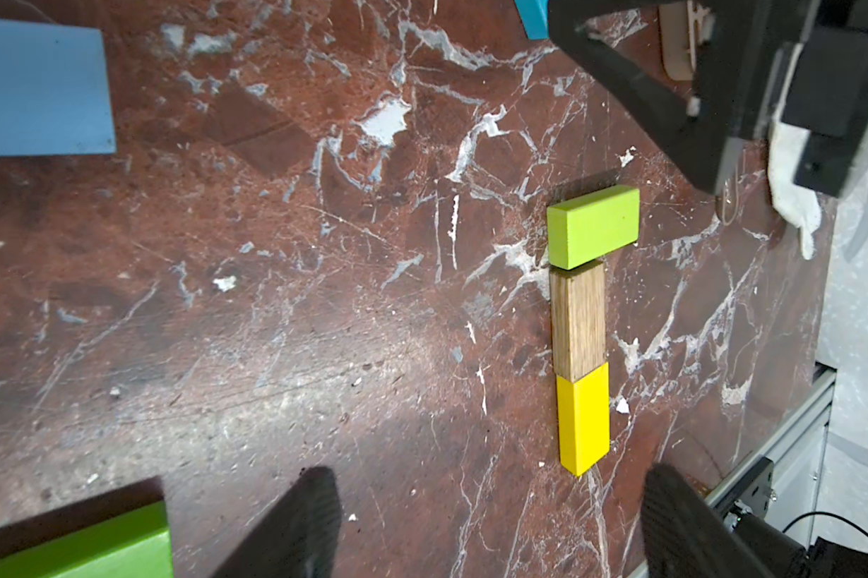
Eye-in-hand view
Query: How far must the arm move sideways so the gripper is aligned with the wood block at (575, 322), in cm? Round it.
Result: right by 5
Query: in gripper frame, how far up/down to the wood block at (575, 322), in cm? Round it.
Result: down by 7
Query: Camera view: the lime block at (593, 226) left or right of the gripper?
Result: right
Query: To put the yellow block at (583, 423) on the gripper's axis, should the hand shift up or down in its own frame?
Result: down
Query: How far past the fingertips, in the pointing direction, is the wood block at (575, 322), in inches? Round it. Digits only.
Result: 6
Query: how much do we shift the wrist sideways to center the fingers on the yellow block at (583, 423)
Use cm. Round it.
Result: right by 5
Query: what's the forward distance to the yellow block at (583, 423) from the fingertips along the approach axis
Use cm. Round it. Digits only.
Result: 13
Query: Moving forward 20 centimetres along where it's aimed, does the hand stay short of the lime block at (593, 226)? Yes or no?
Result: No
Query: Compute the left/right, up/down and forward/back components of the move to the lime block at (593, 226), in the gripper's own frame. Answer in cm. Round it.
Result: right by 5; down by 3; forward by 16
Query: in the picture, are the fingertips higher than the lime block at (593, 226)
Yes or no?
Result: No
